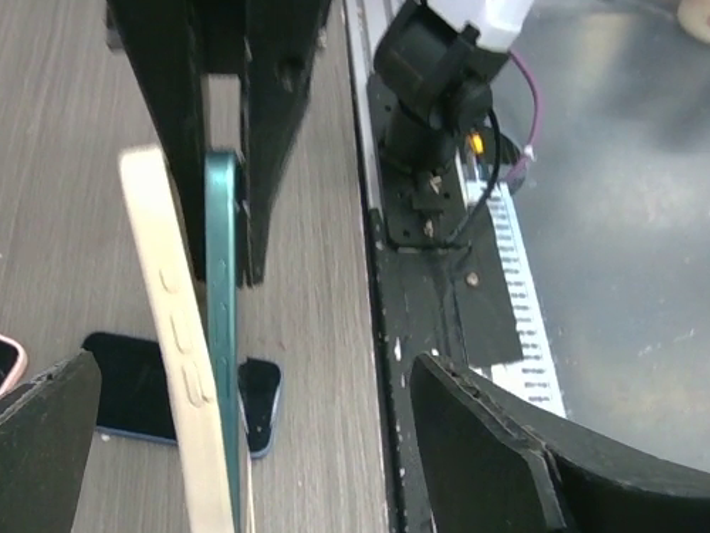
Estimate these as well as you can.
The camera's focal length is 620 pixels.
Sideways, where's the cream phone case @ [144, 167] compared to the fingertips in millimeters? Left 31 mm.
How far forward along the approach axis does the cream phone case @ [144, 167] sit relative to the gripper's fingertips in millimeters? About 47 mm.
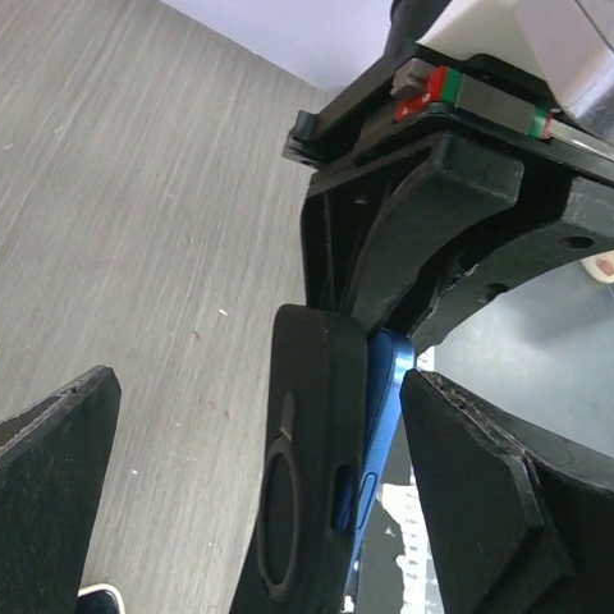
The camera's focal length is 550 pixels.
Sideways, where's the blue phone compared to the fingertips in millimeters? Right 37 mm.
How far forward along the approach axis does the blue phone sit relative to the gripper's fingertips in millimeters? About 18 mm.
